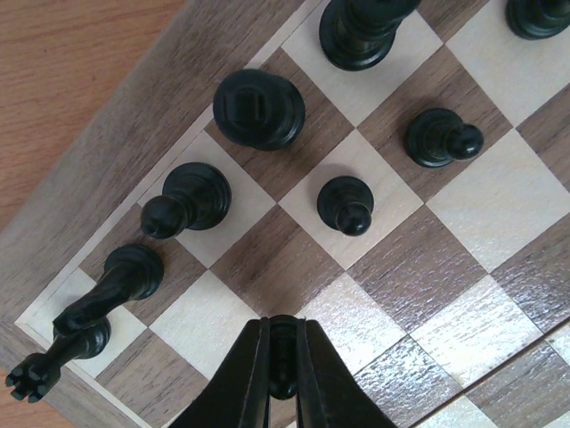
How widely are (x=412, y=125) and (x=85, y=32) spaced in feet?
0.364

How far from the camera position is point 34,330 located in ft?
0.389

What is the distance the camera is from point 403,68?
9.1 centimetres

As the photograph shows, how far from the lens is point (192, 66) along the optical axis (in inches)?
3.71

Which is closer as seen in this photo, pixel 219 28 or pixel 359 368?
pixel 219 28

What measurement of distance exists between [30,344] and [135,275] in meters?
0.058

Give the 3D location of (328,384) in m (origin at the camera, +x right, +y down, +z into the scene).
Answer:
(0.008, 0.029, 0.060)

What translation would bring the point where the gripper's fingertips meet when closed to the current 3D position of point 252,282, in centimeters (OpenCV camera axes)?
(-1.0, -1.4, 1.4)

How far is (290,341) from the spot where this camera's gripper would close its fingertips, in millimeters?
5

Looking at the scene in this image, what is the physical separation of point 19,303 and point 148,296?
49 millimetres

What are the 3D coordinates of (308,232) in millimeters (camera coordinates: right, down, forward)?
(8, 5, 104)

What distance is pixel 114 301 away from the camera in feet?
0.282

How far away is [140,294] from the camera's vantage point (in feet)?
0.326

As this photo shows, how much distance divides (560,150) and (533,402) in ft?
0.268

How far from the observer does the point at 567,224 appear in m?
0.099

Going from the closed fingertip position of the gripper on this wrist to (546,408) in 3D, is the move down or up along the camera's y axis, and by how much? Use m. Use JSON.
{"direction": "down", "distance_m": 0.029}

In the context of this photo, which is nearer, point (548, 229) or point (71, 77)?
point (548, 229)

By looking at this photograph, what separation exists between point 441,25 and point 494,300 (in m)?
0.080

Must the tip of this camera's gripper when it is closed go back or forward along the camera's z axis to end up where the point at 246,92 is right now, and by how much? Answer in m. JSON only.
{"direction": "back", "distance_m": 0.042}

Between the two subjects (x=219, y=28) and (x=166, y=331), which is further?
(x=166, y=331)

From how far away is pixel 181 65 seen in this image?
94mm

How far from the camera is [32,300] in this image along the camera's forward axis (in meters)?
0.116

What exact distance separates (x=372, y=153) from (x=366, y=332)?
5.6 cm

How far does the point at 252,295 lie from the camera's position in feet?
0.362

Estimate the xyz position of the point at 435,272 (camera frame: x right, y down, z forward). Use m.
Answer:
(0.047, 0.017, 0.105)
